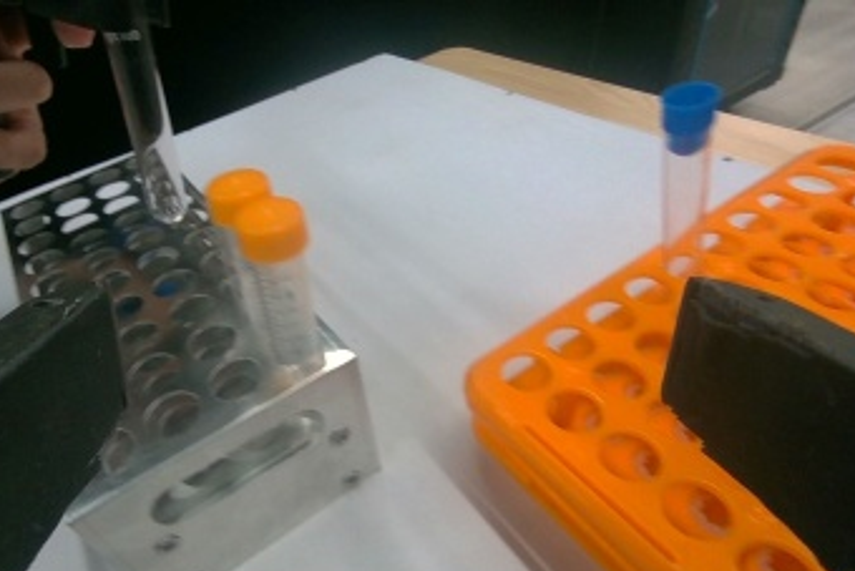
<question>Not the length, the width: how wide is the cap at (270, 225)? Round it.</question>
<answer>2 cm</answer>
<question>So which is further, the orange rack at (579, 426) or the cap at (270, 225)?</question>
<answer>The orange rack</answer>
<question>How far does the camera sit from the blue-capped tube at (692, 96)? Round it.</question>
<answer>17 cm</answer>
